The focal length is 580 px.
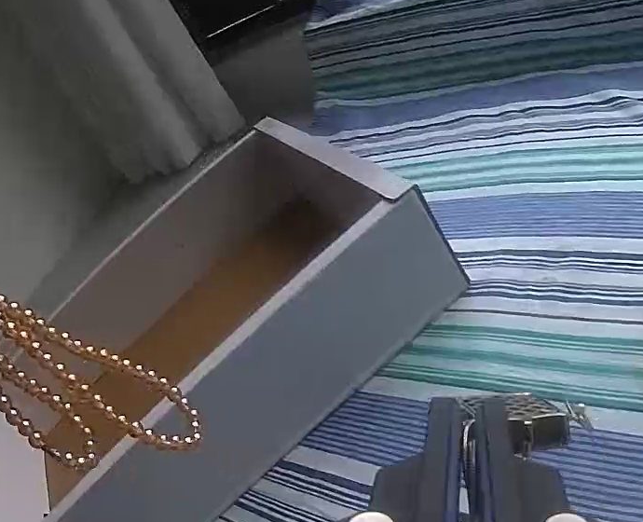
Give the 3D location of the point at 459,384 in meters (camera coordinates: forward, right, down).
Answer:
(0.361, 0.089, 0.081)

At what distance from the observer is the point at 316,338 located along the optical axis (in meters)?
0.377

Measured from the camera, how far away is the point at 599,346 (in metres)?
0.318

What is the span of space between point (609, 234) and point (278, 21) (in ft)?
2.367

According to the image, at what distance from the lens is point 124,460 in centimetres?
34.5

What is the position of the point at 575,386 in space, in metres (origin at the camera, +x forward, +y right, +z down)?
(0.310, 0.148, 0.076)

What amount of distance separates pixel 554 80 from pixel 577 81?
0.030 metres

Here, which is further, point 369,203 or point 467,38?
point 467,38

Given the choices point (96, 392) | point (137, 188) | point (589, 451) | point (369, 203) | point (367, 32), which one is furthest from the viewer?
point (137, 188)

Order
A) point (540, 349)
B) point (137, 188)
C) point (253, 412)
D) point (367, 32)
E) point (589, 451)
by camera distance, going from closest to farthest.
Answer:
point (589, 451) → point (540, 349) → point (253, 412) → point (367, 32) → point (137, 188)

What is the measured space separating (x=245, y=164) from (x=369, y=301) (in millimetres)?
301

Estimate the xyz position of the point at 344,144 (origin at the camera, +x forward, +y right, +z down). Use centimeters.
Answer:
(70.9, 2.6, -14.4)

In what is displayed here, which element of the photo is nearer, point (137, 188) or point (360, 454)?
point (360, 454)

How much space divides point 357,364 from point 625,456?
19.5 centimetres

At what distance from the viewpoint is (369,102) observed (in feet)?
2.513

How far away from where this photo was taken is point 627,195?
15.32 inches

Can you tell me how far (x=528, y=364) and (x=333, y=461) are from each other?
14.7cm

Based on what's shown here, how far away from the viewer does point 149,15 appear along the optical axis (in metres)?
0.863

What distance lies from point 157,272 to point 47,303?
1.568ft

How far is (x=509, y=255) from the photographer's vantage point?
41.4 cm

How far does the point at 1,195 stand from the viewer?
40.76 inches

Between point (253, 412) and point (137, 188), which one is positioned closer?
point (253, 412)

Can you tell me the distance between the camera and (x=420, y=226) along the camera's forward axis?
0.380 meters
